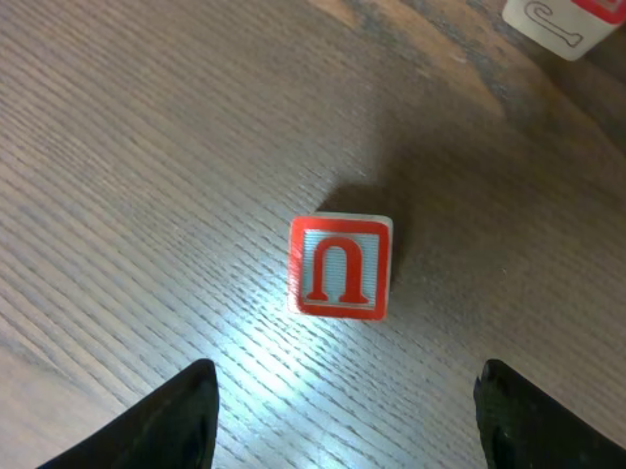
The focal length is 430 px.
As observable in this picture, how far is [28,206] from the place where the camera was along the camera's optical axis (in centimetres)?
18.4

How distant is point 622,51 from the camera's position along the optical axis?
0.431 ft

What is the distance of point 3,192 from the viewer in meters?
0.185

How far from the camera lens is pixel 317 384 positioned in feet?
0.539

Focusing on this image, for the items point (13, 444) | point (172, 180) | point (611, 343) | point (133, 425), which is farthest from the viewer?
point (13, 444)

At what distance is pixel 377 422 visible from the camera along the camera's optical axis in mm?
161

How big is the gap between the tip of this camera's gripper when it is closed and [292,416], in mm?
83

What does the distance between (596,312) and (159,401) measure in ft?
0.463

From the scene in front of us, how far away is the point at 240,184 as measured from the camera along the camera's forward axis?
163 mm

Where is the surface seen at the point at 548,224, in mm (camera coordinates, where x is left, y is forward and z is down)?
(-82, 141, -3)

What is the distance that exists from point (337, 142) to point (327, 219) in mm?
41

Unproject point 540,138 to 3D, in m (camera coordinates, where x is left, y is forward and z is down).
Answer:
(-0.078, 0.139, -0.033)

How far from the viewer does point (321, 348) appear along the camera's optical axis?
0.162 m

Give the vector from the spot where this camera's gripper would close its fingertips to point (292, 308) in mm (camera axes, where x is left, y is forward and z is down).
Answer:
(12, 36, -11)

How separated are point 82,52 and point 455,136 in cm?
14.8

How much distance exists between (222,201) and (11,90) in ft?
0.330

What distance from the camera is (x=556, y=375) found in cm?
14.5

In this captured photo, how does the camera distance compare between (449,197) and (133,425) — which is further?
(449,197)

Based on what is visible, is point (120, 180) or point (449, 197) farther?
point (120, 180)

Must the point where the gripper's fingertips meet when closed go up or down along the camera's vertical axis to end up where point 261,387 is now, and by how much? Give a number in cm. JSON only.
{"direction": "down", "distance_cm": 2.7}

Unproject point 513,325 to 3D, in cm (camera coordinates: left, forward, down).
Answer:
(-7.2, 14.7, 3.2)

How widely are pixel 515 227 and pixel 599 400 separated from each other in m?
0.069

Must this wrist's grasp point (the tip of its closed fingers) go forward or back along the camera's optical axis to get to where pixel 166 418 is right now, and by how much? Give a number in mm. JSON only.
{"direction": "back", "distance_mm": 21}

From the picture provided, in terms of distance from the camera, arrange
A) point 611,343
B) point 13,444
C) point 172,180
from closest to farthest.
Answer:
1. point 611,343
2. point 172,180
3. point 13,444

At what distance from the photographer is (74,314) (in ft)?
0.603

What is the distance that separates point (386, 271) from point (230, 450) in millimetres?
108

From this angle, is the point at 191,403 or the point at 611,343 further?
the point at 611,343
